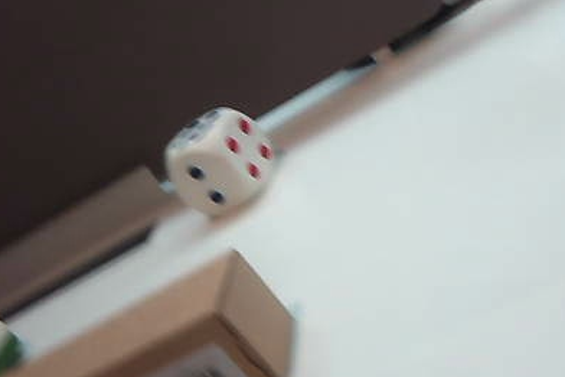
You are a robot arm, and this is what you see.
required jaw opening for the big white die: 4.2 in
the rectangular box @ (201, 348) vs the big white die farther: the big white die
